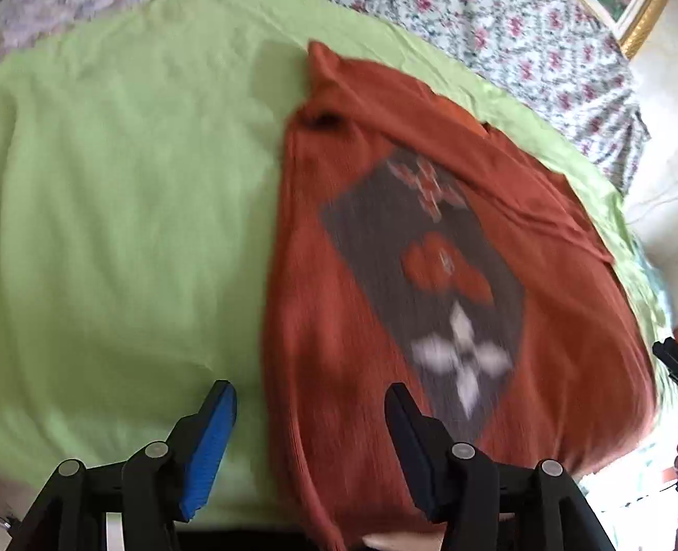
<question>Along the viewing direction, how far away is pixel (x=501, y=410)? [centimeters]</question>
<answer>Roughly 15.9 cm.</answer>
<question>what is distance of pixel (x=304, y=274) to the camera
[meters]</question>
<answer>Roughly 0.151 m.</answer>
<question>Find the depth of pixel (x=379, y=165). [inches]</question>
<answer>Roughly 8.9 in.</answer>
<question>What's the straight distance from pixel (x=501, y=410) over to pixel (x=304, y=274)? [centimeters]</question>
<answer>Roughly 13.6 cm.</answer>
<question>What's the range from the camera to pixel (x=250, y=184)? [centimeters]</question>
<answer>Roughly 17.0 cm.</answer>
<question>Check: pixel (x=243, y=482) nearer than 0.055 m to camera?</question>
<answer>No.</answer>
